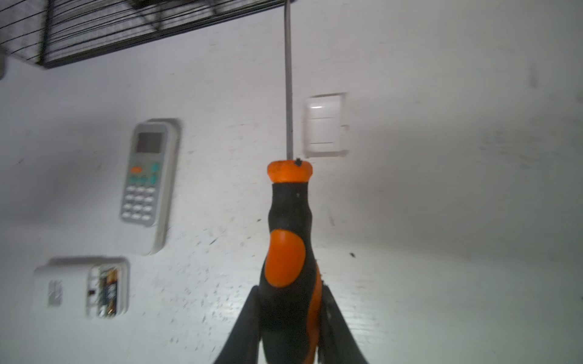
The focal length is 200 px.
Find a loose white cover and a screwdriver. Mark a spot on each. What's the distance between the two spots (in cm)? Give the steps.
Loose white cover: at (323, 126), depth ≈ 19.6 cm
Screwdriver: at (288, 217), depth ≈ 7.9 cm
Difference in the image plane ≈ 6.9 cm
Depth difference = 19.6 − 7.9 = 11.7 cm
Total distance = √(difference in the image plane² + depth difference²) = √(6.9² + 11.7²) = 13.6 cm
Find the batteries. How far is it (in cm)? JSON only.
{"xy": [108, 291], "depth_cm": 21.9}
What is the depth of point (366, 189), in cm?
18.0
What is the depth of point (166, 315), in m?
0.212
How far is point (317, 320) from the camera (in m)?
0.077
